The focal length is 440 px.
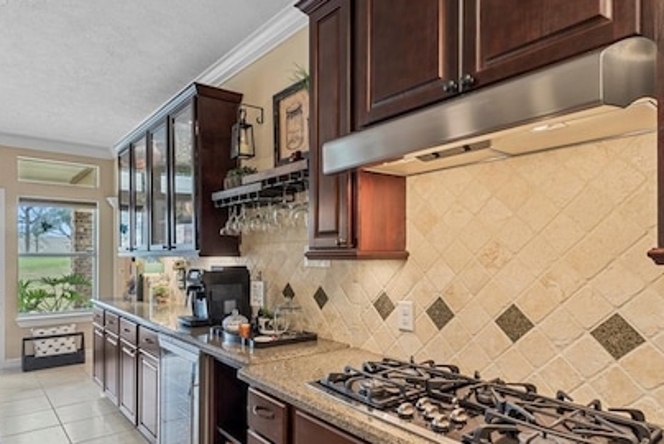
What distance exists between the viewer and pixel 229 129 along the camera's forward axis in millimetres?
3270

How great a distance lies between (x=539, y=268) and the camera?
157 cm

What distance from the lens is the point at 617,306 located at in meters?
1.38

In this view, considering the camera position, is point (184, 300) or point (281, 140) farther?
point (184, 300)

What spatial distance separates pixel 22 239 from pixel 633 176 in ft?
20.3

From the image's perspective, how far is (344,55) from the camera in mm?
1962

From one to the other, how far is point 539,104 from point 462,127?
0.72ft

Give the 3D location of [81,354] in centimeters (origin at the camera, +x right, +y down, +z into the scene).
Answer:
(-320, 169, 534)

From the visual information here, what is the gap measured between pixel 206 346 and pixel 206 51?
2194 mm

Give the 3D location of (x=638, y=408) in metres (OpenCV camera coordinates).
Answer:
(0.90, 0.55, 1.30)

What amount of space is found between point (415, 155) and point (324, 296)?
3.74 ft

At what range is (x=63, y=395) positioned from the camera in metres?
4.14

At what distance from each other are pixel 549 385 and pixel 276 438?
987mm

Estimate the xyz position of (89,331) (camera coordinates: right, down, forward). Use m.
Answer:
(-3.29, 1.49, 5.73)

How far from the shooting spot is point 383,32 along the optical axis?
179 centimetres

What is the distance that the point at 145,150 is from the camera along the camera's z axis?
3998mm

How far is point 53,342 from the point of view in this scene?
16.9ft

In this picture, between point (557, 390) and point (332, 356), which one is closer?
point (557, 390)

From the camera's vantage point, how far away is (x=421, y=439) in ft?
3.72

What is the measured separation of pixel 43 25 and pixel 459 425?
131 inches

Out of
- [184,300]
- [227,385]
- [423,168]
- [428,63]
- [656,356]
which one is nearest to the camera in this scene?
[656,356]

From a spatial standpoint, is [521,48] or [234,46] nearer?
[521,48]

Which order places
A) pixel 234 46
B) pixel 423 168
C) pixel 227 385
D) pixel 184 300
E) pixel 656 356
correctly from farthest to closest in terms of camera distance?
pixel 184 300 → pixel 234 46 → pixel 227 385 → pixel 423 168 → pixel 656 356
